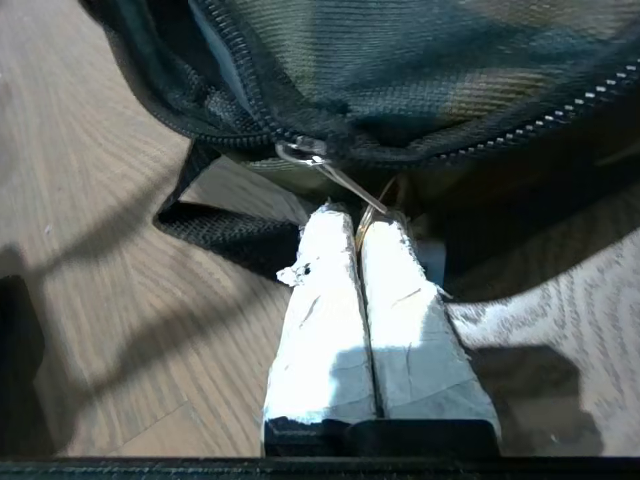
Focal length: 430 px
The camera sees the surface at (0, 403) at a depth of 12.8 inches.
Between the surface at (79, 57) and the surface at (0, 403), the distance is 11.3 inches.
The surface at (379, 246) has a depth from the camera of 4.0 inches.
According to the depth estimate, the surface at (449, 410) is 2.8 inches from the camera.
